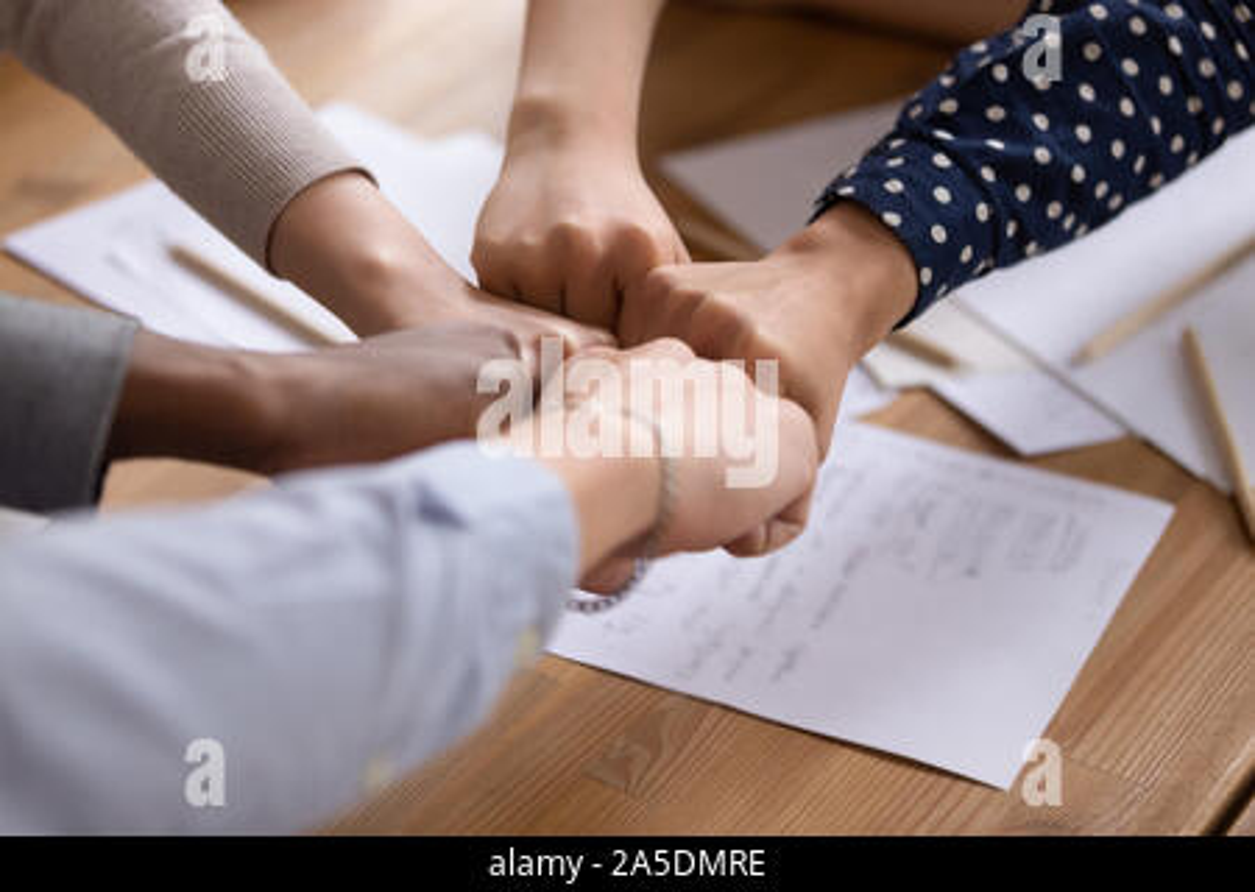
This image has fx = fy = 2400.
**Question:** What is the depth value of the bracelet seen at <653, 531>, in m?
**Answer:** Maybe 0.830 m.

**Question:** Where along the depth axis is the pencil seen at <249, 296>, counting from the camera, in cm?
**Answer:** Maybe 108.0 cm.

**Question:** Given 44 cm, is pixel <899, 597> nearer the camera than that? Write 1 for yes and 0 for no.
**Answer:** 0

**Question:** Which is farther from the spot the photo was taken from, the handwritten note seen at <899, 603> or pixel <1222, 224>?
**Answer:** Pixel <1222, 224> is more distant.

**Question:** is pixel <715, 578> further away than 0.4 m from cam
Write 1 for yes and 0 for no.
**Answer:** 1

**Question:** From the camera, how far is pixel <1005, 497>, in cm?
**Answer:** Pixel <1005, 497> sits about 100.0 cm away.

